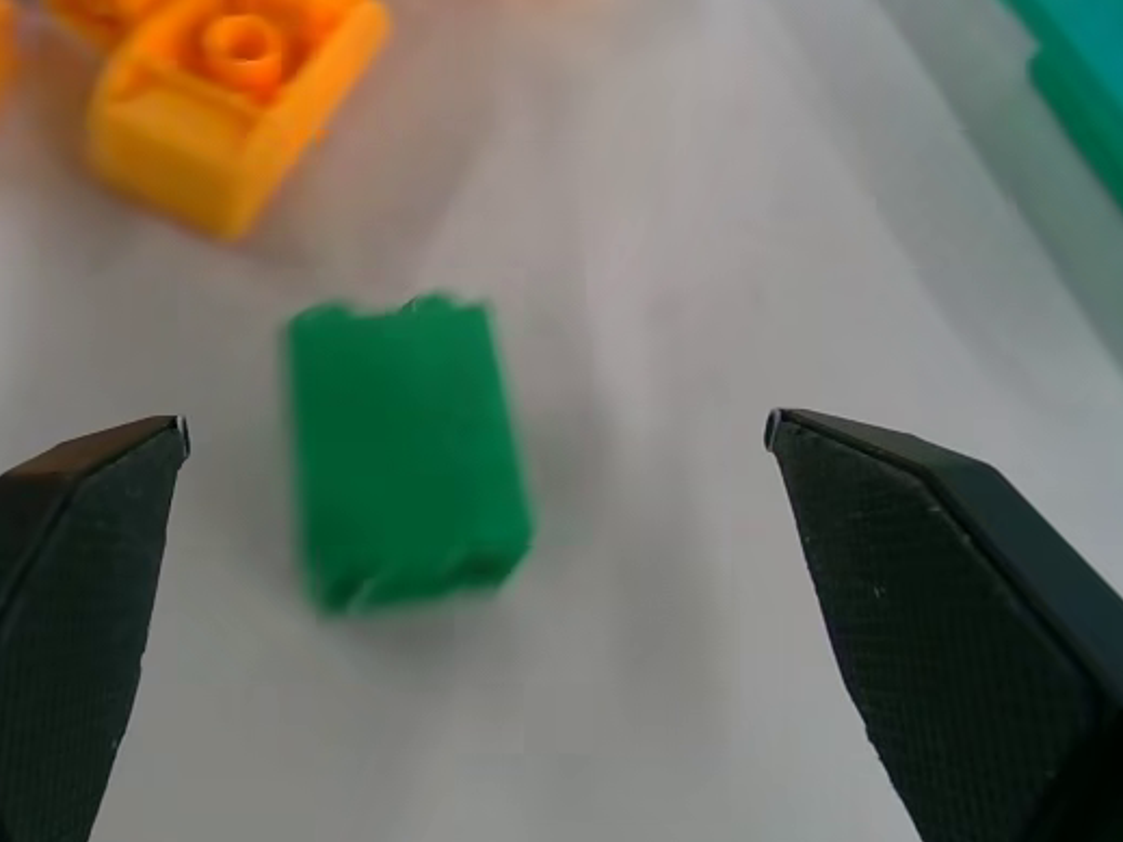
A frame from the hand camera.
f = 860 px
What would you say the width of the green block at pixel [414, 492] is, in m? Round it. Maybe 0.03 m.
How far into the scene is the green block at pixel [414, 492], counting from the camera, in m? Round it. I'd say 0.12 m.
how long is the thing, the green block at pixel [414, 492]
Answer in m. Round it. I make the green block at pixel [414, 492] about 0.04 m.
